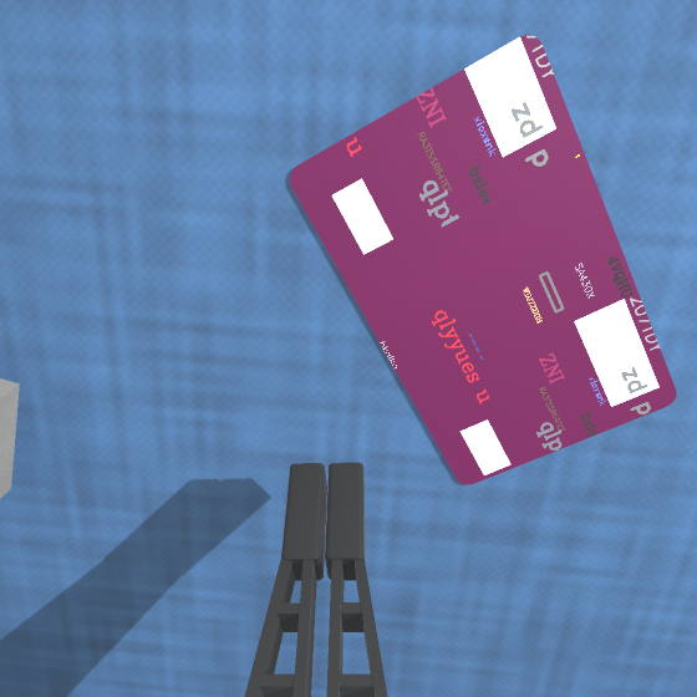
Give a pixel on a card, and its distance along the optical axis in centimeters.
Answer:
(489, 265), 12.7 centimeters

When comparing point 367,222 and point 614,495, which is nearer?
point 367,222

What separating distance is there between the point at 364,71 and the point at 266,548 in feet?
0.390

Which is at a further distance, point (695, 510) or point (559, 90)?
point (695, 510)

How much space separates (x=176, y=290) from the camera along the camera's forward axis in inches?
5.28

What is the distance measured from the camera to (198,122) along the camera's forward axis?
120 mm

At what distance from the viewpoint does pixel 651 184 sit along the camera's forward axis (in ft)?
0.391

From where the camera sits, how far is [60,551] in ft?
0.545

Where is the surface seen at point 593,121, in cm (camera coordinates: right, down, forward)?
(4.7, -4.4, 11.5)

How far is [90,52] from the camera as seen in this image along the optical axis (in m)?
0.116

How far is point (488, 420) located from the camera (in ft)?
0.463

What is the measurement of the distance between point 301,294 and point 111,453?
66mm

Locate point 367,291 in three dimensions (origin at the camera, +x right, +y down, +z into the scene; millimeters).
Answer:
(4, -12, 131)

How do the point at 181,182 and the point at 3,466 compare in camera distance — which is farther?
the point at 3,466

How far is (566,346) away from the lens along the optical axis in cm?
13.3

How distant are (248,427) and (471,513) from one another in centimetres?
6.0

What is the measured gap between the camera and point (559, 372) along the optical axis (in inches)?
5.33

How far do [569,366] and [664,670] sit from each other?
0.102 m
